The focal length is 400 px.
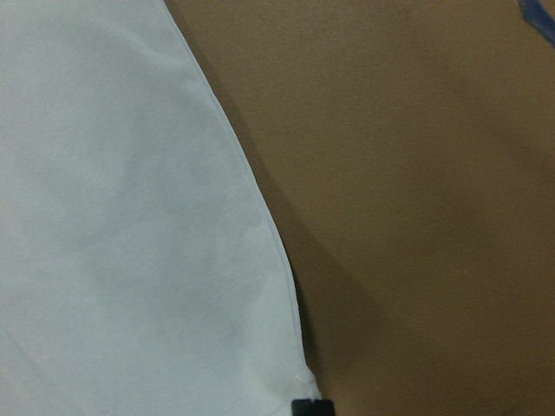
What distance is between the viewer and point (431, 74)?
195mm

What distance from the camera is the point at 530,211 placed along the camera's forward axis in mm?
180

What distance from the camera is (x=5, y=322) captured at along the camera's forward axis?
0.240 m

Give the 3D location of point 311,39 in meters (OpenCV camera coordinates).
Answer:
(0.017, -0.088, 0.212)

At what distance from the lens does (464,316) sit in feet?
0.598

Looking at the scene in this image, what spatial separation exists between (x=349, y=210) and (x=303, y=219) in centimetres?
2.4

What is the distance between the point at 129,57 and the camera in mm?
236

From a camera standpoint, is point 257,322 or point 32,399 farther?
point 32,399

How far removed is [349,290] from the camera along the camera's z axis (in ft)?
0.641

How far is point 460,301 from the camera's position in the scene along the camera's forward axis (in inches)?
7.21

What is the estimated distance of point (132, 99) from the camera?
233mm

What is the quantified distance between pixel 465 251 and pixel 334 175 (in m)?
0.071

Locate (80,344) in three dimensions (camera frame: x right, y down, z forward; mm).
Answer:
(-112, 78, 227)

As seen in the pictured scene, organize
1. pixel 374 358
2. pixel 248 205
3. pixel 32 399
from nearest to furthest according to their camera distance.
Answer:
1. pixel 374 358
2. pixel 248 205
3. pixel 32 399

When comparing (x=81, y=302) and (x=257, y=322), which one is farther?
(x=81, y=302)

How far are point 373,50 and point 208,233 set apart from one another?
12.7cm

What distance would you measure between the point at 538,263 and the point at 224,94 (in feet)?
0.574

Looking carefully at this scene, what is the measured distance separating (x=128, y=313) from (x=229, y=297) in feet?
0.195

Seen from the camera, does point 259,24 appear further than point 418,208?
Yes

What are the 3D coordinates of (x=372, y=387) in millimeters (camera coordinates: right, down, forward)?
(44, 85, 189)

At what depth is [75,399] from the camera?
22.4cm

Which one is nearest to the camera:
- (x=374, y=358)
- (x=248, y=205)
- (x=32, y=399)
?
(x=374, y=358)

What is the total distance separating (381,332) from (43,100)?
23.9cm
